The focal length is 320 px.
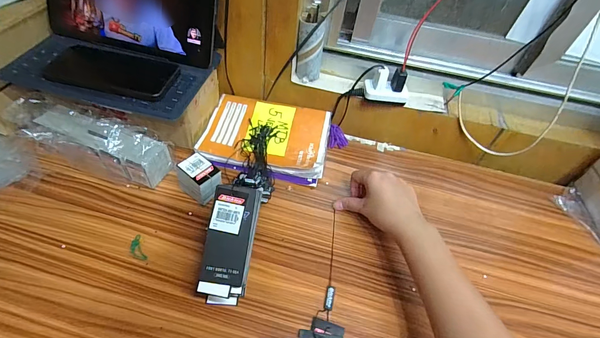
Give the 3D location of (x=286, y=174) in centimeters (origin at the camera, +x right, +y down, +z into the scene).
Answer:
(-2.2, 0.9, 50.0)

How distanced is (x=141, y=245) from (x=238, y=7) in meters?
0.367

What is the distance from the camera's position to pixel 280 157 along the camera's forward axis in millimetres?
512

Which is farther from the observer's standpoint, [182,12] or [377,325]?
[182,12]

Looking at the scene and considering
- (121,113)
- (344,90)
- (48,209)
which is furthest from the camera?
(344,90)

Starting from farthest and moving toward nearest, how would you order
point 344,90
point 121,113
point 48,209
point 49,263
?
point 344,90, point 121,113, point 48,209, point 49,263

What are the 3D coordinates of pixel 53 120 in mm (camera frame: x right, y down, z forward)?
(-356, -70, 444)

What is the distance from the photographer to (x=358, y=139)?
57.7 centimetres

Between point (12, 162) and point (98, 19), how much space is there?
0.245 m

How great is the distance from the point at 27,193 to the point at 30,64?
18.6 centimetres

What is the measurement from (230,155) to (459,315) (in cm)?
35.8

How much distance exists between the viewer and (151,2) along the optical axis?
1.470 ft

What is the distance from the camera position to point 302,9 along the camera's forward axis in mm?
486

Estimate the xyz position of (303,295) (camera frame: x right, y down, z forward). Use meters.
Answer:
(0.004, 0.153, 0.395)

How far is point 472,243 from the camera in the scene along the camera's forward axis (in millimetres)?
467

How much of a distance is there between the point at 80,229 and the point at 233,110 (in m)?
0.292

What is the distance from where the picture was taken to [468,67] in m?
0.530

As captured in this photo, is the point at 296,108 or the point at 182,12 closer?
the point at 182,12

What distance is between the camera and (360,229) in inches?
18.14

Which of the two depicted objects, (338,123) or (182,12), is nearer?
(182,12)

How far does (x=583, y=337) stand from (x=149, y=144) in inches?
23.18

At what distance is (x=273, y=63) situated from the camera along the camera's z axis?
0.530 meters

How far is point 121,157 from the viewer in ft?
1.400
